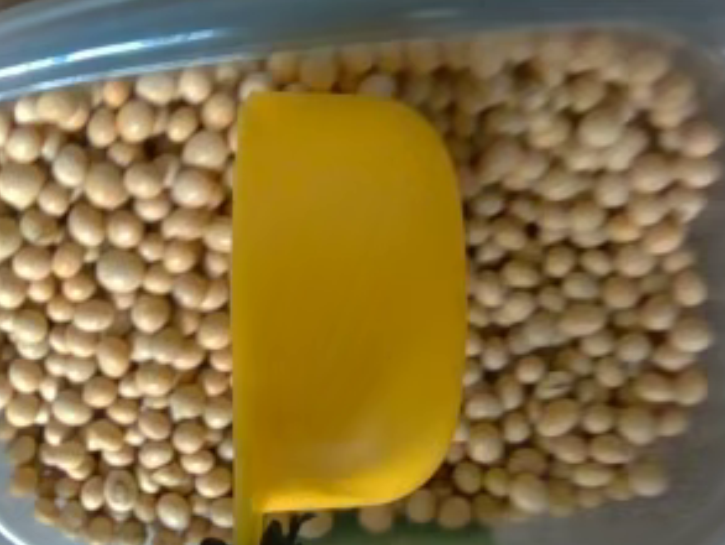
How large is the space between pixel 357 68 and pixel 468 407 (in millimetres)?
68

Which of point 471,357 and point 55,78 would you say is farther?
point 471,357

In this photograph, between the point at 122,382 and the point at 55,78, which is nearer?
the point at 55,78

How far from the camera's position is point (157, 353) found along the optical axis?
14.6cm

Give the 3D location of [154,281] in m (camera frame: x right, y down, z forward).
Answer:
(-0.038, 0.002, 0.143)

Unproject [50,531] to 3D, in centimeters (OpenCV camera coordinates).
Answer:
(-6.3, 5.3, 15.3)

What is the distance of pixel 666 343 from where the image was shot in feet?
0.517

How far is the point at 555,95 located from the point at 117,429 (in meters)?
0.101

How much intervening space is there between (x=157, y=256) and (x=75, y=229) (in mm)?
15

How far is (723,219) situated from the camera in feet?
0.473

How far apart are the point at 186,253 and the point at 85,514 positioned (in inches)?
2.39

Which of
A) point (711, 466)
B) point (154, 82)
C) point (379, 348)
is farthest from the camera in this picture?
point (711, 466)

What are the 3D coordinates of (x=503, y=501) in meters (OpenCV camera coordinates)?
(0.027, 0.046, 0.164)

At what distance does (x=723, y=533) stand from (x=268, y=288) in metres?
0.096

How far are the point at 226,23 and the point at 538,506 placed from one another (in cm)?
10.7

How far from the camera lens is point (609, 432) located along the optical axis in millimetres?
161

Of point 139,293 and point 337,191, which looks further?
point 139,293

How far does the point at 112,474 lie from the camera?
0.503 ft

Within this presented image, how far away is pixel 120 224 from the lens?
0.137 m

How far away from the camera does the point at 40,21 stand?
11.0 cm

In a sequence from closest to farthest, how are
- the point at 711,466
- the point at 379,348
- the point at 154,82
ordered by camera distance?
the point at 379,348
the point at 154,82
the point at 711,466

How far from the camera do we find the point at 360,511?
163 millimetres

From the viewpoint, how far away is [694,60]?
0.428 feet
